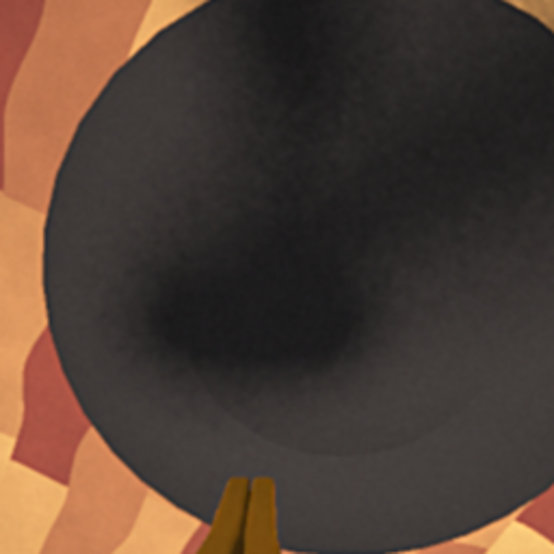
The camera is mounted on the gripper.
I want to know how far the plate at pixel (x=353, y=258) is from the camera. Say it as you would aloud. two hundred twenty-two millimetres
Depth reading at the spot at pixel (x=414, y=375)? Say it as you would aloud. two hundred thirty-two millimetres
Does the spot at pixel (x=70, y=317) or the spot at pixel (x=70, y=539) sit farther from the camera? the spot at pixel (x=70, y=539)
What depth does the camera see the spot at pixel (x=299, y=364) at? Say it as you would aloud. two hundred thirty-eight millimetres
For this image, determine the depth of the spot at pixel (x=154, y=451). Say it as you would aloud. two hundred forty-eight millimetres
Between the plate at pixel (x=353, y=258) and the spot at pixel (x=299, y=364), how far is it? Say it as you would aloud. fifty-eight millimetres
